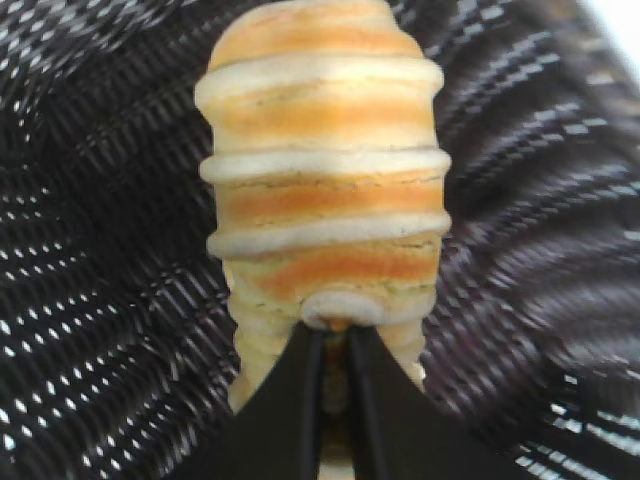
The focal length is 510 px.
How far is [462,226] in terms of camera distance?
240 millimetres

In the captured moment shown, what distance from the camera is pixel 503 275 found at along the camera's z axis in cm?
24.2

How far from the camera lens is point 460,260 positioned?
0.789 feet
